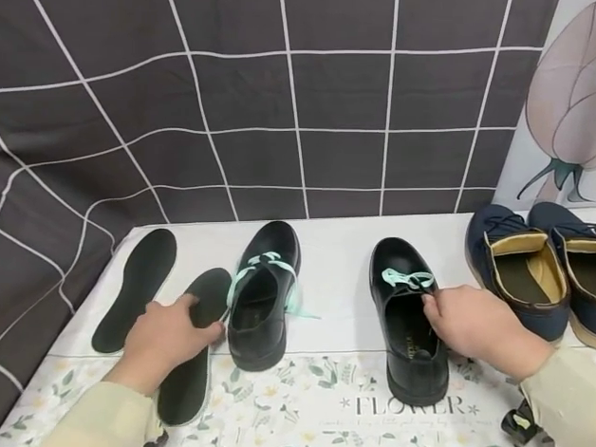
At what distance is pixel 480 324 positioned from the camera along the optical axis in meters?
0.457

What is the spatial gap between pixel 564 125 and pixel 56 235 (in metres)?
0.714

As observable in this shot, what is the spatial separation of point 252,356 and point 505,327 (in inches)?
11.80

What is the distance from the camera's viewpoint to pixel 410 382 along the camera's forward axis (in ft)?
1.598

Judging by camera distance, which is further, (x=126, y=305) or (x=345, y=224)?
(x=345, y=224)

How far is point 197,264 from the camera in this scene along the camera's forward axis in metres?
0.726

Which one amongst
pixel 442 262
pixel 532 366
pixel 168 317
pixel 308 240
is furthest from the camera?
pixel 308 240

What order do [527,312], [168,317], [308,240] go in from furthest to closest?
[308,240] → [168,317] → [527,312]

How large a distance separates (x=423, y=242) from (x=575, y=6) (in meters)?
0.396

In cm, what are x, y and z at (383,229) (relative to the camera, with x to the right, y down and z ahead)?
(14.0, 1.2, 72.3)

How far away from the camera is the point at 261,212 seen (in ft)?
2.533

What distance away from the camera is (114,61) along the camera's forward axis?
51.6cm

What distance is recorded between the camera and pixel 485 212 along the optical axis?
2.155 feet

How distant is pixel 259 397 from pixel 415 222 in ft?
1.239

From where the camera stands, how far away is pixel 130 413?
17.69 inches

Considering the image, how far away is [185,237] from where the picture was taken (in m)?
0.772

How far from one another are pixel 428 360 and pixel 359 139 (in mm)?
339

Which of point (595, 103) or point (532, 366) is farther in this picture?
point (595, 103)

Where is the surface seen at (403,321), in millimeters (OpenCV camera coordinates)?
(136, 140, 574)

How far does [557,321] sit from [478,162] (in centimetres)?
27.0

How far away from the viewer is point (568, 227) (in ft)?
1.908

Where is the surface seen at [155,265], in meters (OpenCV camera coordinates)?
(-0.223, 0.073, 0.735)

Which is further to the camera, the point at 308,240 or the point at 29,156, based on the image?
the point at 308,240
